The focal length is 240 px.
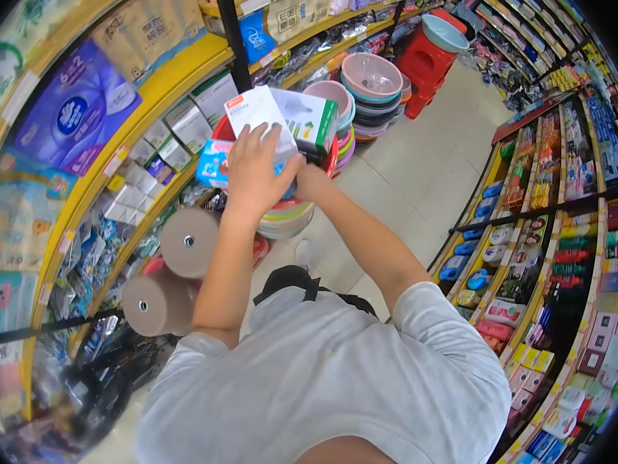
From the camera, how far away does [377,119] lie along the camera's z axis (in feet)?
3.770

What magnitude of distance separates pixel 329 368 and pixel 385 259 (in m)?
0.209

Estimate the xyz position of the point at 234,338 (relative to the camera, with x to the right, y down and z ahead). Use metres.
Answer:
(-0.132, 0.192, 0.382)

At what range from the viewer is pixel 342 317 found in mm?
367

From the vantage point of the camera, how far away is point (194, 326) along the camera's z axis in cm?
34.5

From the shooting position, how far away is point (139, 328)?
676mm

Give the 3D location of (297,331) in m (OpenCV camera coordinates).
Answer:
(-0.016, 0.144, 0.323)

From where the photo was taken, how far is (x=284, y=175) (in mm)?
356

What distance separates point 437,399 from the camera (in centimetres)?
16.2

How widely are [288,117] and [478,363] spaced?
1.933ft

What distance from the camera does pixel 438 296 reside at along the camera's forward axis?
1.004 feet

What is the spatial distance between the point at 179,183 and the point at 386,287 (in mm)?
790

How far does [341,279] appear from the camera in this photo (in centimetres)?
137.8

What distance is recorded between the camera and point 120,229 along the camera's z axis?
2.127ft

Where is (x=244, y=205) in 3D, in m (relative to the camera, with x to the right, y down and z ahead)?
(-0.093, -0.039, 0.334)

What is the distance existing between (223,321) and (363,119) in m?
1.168

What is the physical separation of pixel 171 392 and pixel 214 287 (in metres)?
0.182

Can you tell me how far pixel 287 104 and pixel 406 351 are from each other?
55.7 centimetres
